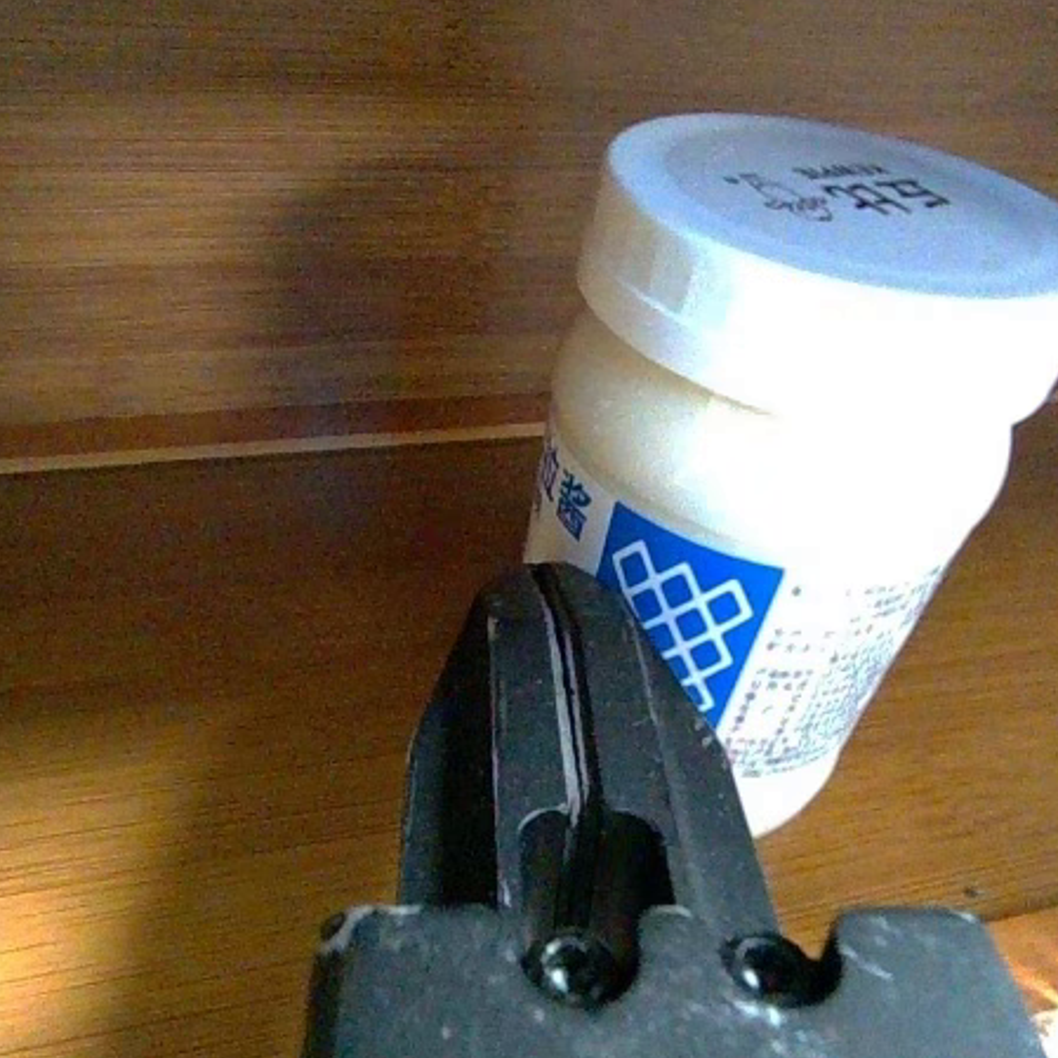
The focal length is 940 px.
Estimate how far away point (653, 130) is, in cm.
10.8
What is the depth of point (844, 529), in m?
0.10
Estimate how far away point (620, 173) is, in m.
0.10
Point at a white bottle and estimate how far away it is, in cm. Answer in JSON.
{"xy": [818, 335], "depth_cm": 8.7}
